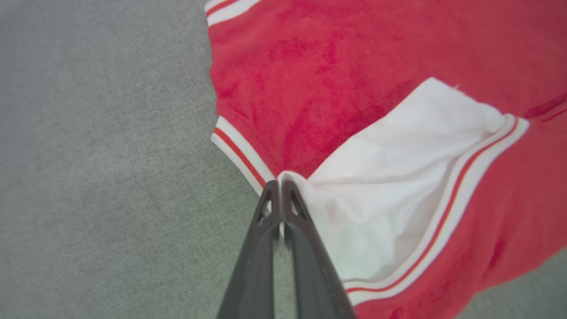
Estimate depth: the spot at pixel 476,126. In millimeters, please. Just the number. 138
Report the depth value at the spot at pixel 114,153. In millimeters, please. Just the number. 155
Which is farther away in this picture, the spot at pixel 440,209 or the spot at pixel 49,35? spot at pixel 49,35
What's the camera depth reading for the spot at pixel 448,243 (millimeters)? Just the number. 131
